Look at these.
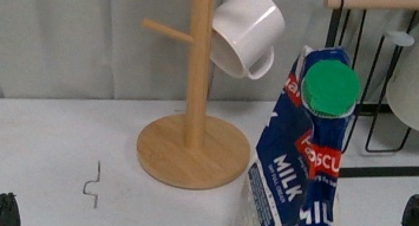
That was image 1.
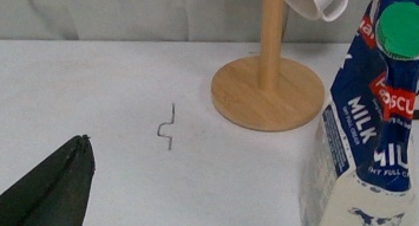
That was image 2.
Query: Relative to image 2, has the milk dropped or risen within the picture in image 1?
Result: dropped
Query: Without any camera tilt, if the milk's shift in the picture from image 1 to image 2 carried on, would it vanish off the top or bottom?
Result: top
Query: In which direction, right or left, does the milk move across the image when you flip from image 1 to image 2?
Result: right
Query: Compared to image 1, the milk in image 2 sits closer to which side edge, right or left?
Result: right
